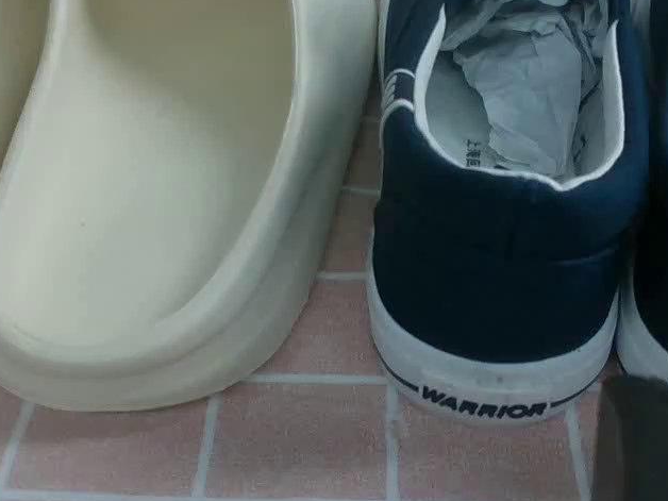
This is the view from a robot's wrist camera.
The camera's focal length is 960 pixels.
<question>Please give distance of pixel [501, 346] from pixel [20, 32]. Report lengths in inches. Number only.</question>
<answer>7.9</answer>
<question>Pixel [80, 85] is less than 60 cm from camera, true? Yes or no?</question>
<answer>yes</answer>
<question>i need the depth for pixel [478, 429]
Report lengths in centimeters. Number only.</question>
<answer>26.6</answer>
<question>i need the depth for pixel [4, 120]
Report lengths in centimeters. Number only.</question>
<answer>31.7</answer>
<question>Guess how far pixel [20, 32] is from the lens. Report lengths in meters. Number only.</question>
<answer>0.332</answer>
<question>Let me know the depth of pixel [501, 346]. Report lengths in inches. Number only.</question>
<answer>9.6</answer>
